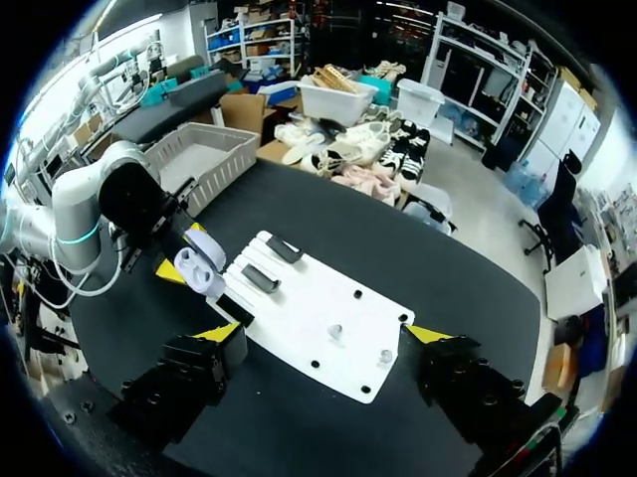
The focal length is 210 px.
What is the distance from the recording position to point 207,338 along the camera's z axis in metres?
0.076

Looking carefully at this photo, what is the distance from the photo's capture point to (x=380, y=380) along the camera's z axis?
247mm

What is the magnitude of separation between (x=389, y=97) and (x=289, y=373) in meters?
1.512

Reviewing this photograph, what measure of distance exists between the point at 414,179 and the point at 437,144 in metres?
1.948

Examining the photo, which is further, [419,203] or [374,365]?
[419,203]

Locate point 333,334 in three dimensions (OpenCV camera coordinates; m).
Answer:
(0.014, 0.108, 0.251)

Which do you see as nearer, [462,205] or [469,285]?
[469,285]

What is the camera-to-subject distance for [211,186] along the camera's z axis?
0.385 meters

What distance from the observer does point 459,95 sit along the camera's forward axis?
1.670 metres

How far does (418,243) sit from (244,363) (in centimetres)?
36.5

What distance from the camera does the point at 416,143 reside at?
2.882 feet

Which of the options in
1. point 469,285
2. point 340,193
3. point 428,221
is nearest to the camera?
point 469,285

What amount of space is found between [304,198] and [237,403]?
39.2 centimetres

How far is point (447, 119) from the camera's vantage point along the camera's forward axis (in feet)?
4.109

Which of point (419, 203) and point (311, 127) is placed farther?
point (419, 203)

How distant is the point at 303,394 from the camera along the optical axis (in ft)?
0.791

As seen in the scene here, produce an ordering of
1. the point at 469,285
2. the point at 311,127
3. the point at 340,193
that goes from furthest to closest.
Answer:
the point at 311,127, the point at 340,193, the point at 469,285

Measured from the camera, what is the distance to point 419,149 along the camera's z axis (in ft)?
2.724

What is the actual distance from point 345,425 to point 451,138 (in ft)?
4.998

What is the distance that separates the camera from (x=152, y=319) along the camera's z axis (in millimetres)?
270

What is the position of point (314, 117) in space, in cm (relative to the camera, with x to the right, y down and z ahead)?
(-5.4, -80.5, 109.9)

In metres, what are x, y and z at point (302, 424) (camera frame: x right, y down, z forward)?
(-0.029, 0.245, 0.216)

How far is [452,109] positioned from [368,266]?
3.030m
